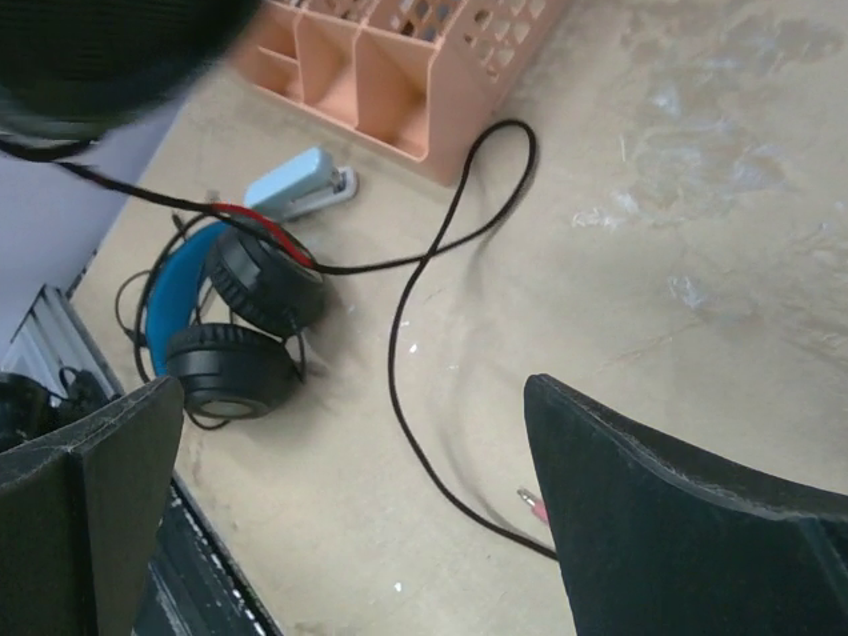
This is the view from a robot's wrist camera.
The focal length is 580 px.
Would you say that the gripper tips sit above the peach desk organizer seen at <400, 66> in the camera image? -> No
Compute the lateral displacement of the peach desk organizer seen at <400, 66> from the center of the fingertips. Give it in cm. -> Right: 3.4 cm
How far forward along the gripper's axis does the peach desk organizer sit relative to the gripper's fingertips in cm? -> 35.9 cm
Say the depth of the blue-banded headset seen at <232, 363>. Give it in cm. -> 42.2 cm
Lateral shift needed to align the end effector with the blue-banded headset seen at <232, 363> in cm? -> Left: 9.0 cm
